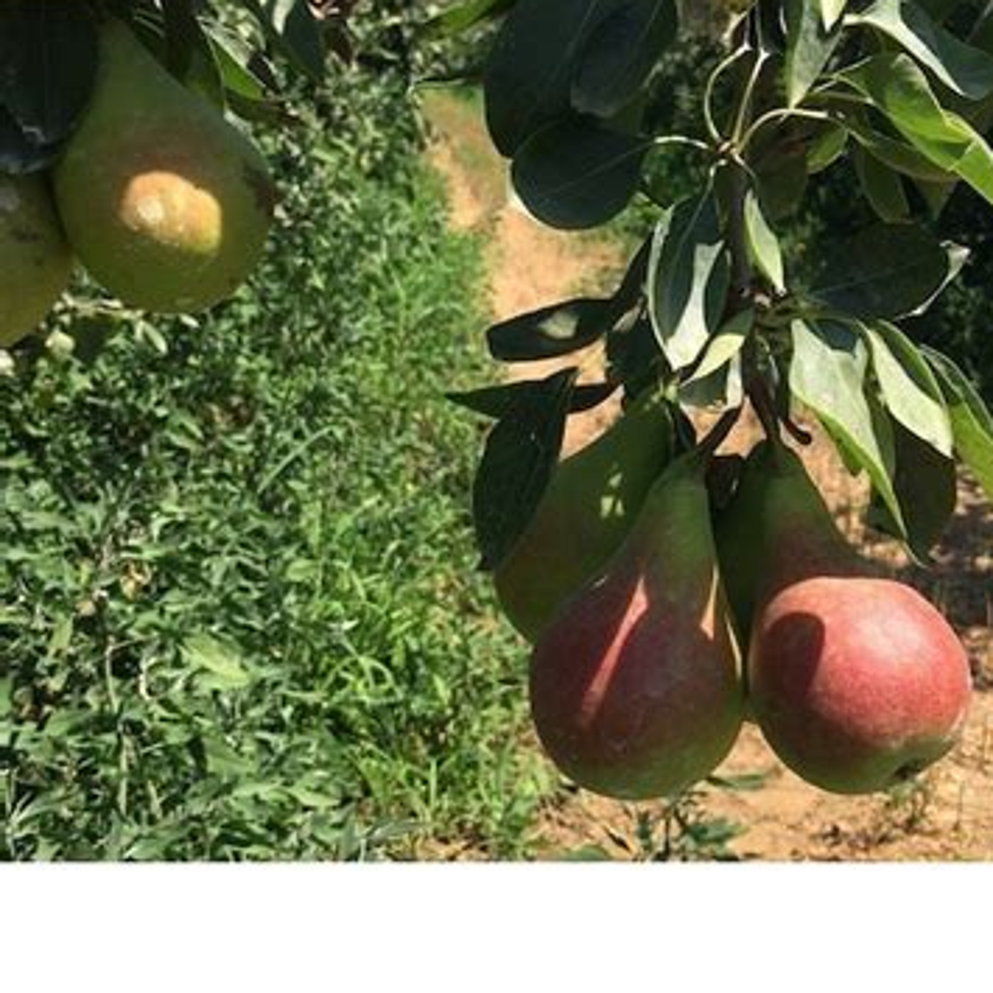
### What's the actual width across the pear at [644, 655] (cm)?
5.9 cm

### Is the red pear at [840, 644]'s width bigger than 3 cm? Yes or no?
yes

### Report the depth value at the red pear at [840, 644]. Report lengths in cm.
70.6 cm

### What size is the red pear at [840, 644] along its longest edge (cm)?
10.3 cm

